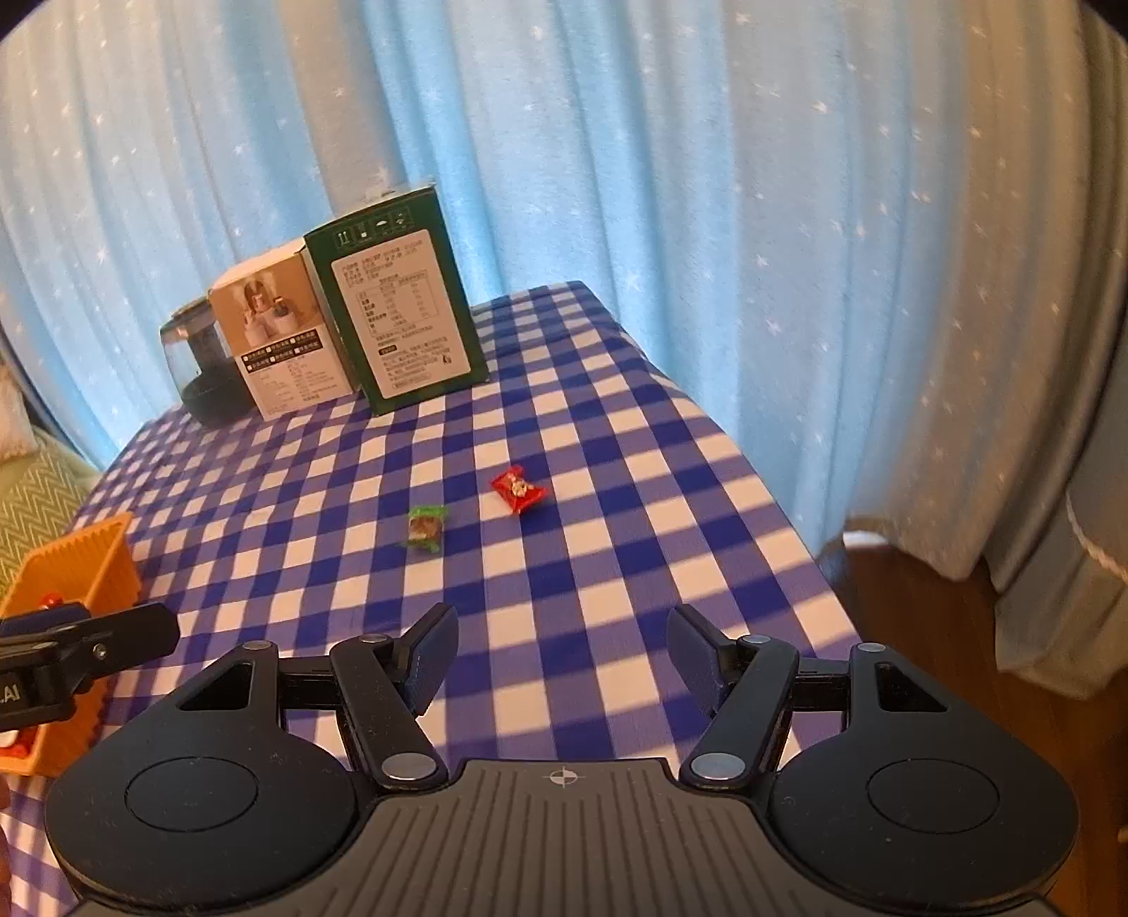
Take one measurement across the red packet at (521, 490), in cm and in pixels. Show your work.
Actual size ≈ 3.1 cm
Edge pixels: (506, 471), (532, 504)
Apparent size = √((532 − 506)² + (504 − 471)²) = 42 px
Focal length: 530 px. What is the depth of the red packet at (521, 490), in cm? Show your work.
Distance = focal length × actual size ÷ apparent size = 530 × 3.1 ÷ 42 = 39.1 cm
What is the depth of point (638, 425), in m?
0.416
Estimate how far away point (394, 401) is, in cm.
51.2
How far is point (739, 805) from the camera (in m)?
0.049
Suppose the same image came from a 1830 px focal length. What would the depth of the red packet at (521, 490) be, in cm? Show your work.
Distance = focal length × actual size ÷ apparent size = 1830 × 3.1 ÷ 42 = 135.1 cm
